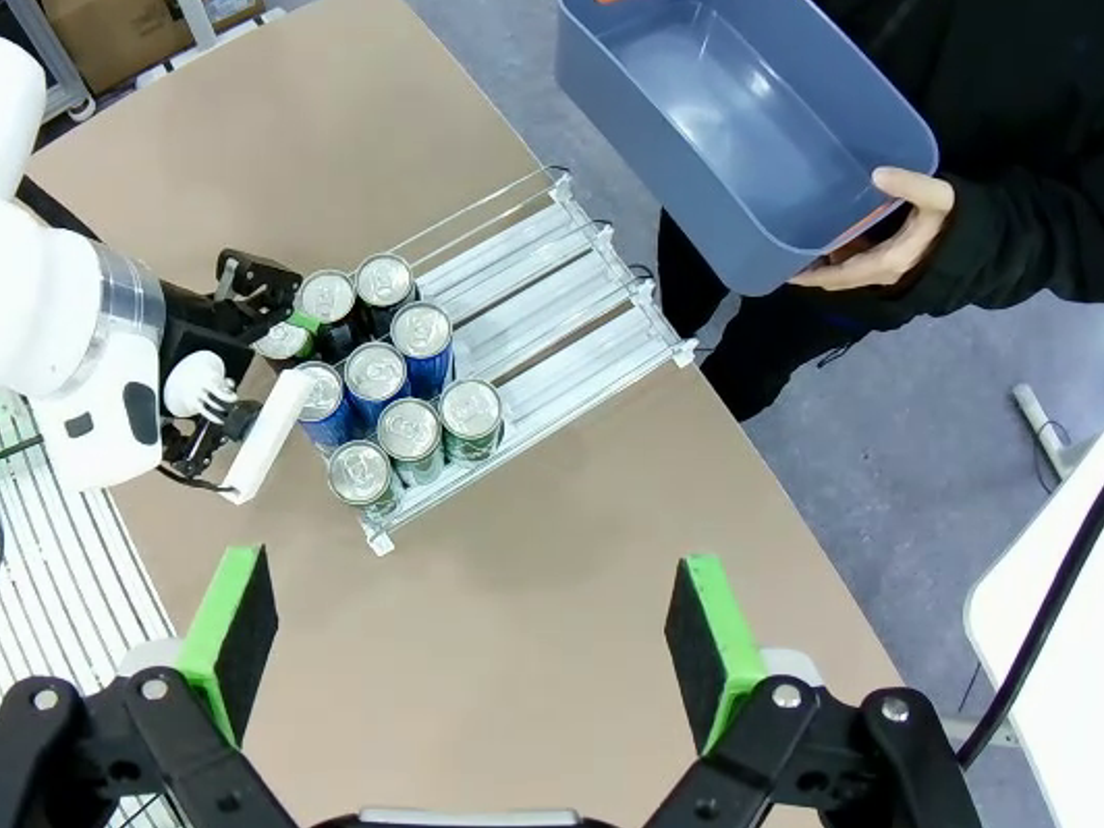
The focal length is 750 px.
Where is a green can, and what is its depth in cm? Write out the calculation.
Location: (472, 403)
Edge pixels: (442, 424), (500, 418)
Apparent size = √((500 − 442)² + (424 − 418)²) = 58 px
Real size ≈ 4.6 cm
Distance from the camera = focal length × real size ÷ apparent size = 750 × 4.6 ÷ 58 = 59.5 cm
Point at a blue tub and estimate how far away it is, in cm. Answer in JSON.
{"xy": [716, 77], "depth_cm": 58.7}
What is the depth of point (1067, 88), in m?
0.402
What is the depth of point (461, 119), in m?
0.857
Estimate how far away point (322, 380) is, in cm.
60.4
